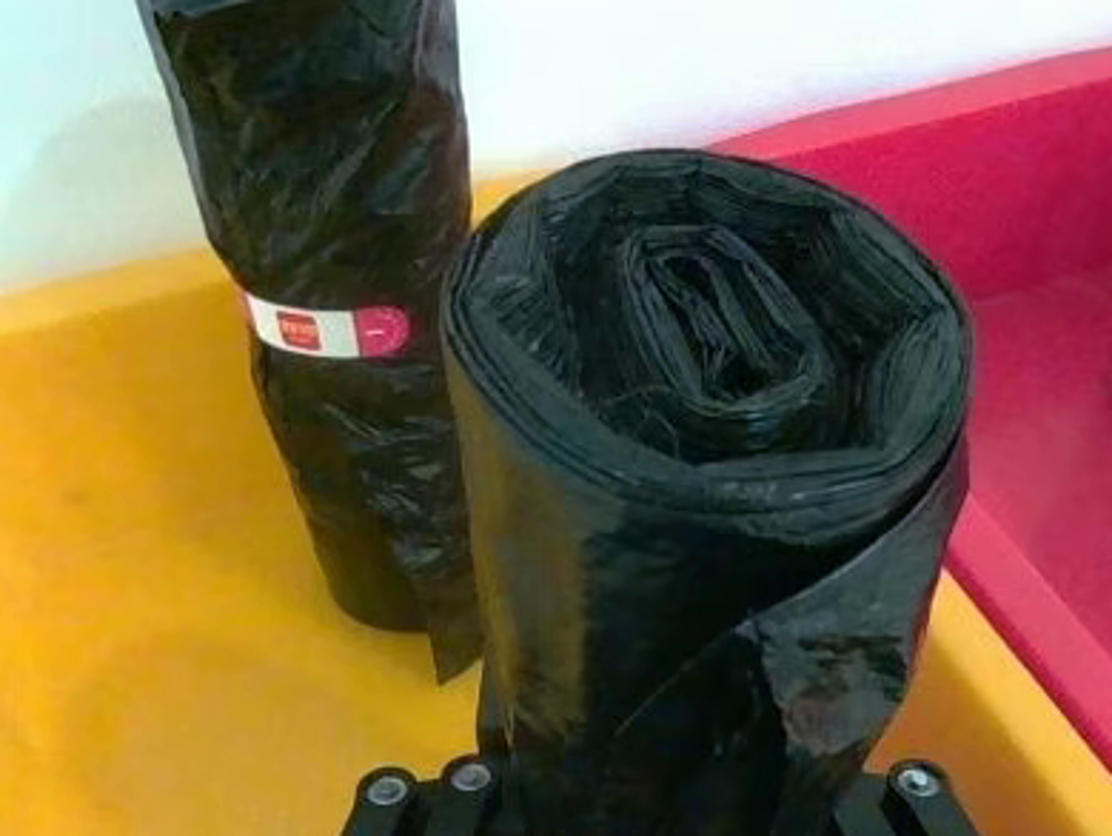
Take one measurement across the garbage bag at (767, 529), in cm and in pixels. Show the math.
Actual span ~ 4.2 cm
Edges: (475, 541), (951, 523)
Span in pixels = sqrt((951 - 475)**2 + (541 - 523)**2) = 476 px
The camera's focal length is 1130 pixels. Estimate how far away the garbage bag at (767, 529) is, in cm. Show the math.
Distance from the camera = focal length * actual span / span in pixels = 1130 * 4.2 / 476 = 10.0 cm
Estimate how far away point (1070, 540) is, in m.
0.291
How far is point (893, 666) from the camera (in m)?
0.101
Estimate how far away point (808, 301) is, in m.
0.105
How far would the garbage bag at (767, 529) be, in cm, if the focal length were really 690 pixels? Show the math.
Distance from the camera = focal length * actual span / span in pixels = 690 * 4.2 / 476 = 6.1 cm
